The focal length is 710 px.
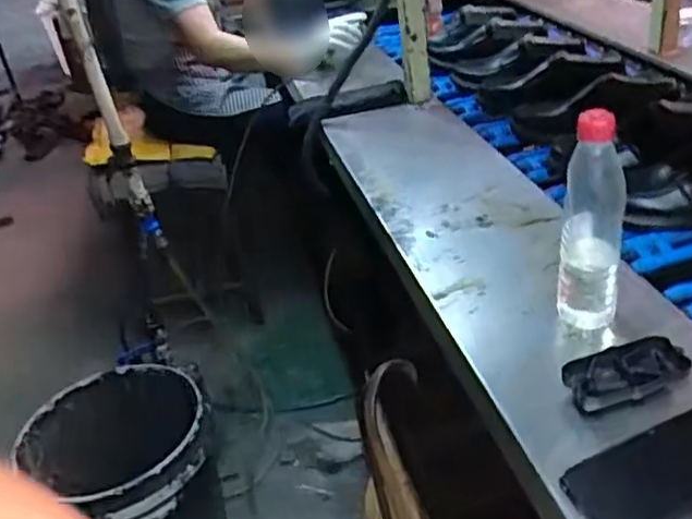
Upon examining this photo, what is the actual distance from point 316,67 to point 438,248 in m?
1.029

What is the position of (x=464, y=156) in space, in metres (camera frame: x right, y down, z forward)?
(0.189, -0.164, 1.116)

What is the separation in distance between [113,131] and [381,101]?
1.679ft

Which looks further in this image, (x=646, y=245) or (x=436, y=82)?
(x=436, y=82)

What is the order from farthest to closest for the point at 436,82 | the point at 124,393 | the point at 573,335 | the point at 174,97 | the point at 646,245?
1. the point at 174,97
2. the point at 436,82
3. the point at 124,393
4. the point at 646,245
5. the point at 573,335

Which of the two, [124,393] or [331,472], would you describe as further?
[331,472]

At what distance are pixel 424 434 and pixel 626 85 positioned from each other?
788mm

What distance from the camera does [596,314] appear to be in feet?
2.362

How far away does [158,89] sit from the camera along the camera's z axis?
6.211 ft

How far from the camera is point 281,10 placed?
206.8 cm

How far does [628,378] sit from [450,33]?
4.220 feet

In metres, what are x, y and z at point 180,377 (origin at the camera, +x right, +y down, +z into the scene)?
(-0.318, 0.227, 1.394)

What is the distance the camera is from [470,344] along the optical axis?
2.539ft

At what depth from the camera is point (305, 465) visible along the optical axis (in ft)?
5.331

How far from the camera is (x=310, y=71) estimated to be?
1816 millimetres

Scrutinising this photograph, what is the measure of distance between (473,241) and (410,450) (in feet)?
2.390

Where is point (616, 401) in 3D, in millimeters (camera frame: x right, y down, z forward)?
(241, 127, 623)

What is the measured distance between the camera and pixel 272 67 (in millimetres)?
1801

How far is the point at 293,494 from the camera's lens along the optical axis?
1549mm

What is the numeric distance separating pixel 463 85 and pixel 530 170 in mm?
454

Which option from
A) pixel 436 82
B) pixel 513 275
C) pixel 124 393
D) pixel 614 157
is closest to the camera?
pixel 614 157

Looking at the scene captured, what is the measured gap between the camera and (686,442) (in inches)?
22.91

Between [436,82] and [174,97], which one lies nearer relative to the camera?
[436,82]
